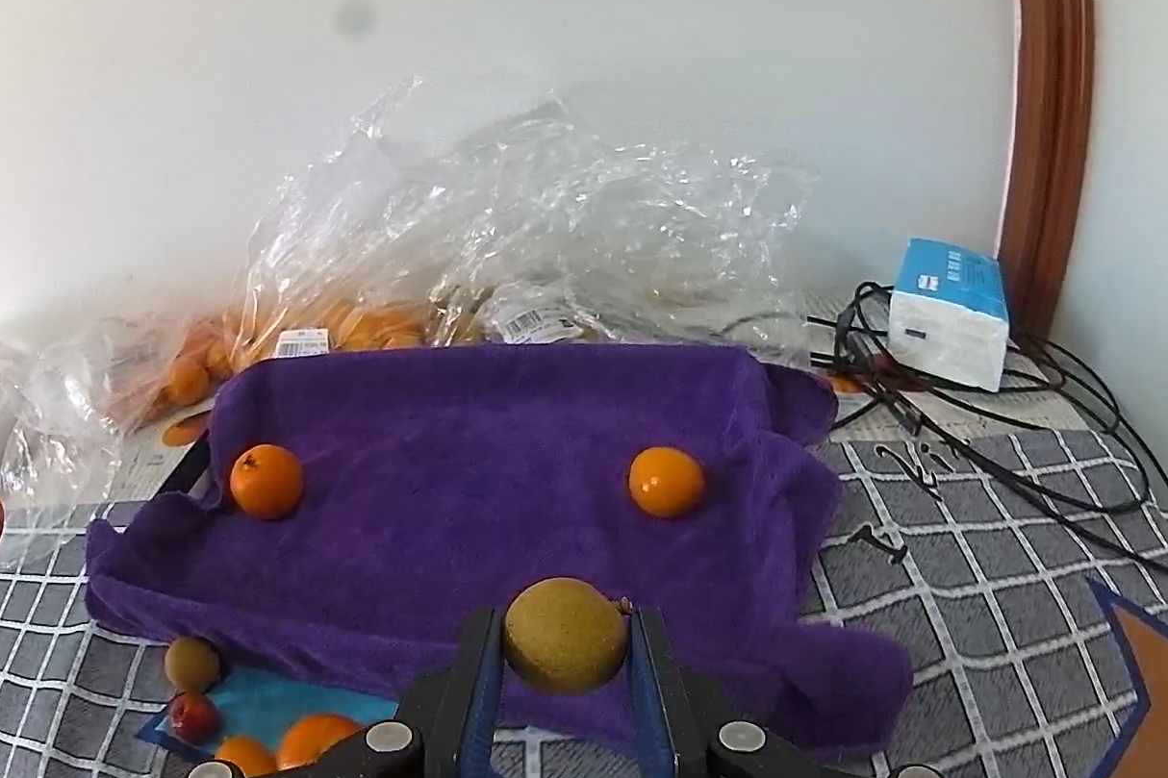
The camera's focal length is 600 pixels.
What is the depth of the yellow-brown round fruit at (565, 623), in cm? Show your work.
Physical span ≈ 2.3 cm
Opposite edges: (564, 694), (567, 577)
Span in pixels = √((567 − 564)² + (694 − 577)²) = 117 px
Depth = focal length × physical span / span in pixels = 600 × 2.3 / 117 = 11.8 cm
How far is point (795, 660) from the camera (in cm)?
17.8
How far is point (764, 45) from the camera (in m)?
0.347
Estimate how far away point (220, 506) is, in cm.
30.4
